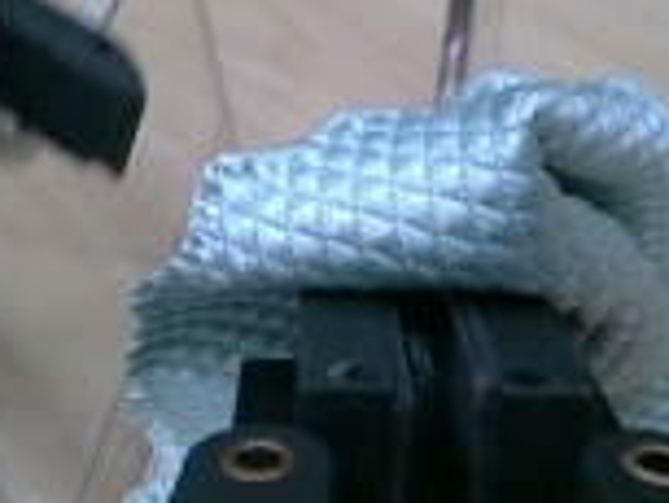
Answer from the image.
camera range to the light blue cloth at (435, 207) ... 9 centimetres.
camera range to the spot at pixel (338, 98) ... 32 centimetres.
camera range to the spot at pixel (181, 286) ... 10 centimetres.
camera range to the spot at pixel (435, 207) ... 9 centimetres.
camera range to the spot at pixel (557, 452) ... 7 centimetres.
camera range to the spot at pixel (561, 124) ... 9 centimetres.
